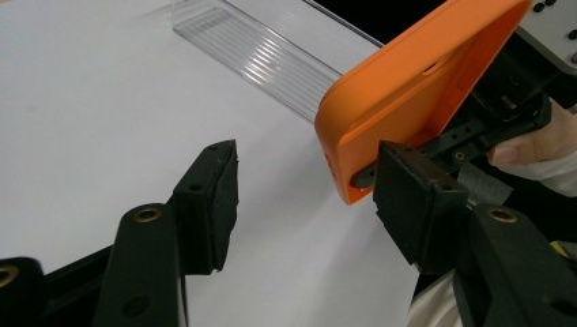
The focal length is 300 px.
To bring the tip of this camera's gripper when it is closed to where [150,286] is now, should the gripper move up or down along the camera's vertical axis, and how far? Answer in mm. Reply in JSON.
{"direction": "down", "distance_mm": 20}

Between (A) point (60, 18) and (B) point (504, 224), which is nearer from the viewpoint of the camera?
(B) point (504, 224)

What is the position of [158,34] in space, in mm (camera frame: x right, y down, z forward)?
(-155, -154, 350)

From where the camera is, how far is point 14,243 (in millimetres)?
192

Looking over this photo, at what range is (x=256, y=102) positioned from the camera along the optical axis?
0.331 m

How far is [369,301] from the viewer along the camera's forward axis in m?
0.238

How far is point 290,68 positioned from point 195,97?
133mm

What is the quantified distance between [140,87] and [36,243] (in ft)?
0.542

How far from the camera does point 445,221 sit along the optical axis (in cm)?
7.8

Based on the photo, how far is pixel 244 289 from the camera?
8.52 inches

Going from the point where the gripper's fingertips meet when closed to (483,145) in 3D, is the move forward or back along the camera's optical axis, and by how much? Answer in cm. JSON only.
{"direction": "forward", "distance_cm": 7.4}

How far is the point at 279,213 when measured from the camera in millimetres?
261

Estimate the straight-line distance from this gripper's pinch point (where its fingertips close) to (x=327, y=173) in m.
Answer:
0.192

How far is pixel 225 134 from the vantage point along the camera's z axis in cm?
29.3

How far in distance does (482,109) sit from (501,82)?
0.019m

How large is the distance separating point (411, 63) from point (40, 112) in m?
0.298

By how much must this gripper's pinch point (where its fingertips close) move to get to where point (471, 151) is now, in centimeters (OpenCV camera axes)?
(10.8, -1.0, 7.7)

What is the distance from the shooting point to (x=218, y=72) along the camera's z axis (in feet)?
1.120

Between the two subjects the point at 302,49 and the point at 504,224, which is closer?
the point at 504,224

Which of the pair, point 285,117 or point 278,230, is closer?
point 278,230

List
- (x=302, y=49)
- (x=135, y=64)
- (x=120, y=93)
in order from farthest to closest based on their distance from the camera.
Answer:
1. (x=302, y=49)
2. (x=135, y=64)
3. (x=120, y=93)

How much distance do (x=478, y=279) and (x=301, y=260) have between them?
18.2cm

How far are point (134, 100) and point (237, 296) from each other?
20.7 centimetres

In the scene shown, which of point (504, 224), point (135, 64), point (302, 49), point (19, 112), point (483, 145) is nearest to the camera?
point (504, 224)

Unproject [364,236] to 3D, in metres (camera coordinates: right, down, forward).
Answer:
(0.069, 0.067, 0.271)

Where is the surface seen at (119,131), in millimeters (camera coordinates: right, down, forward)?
(-151, -29, 261)

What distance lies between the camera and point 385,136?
0.539 ft
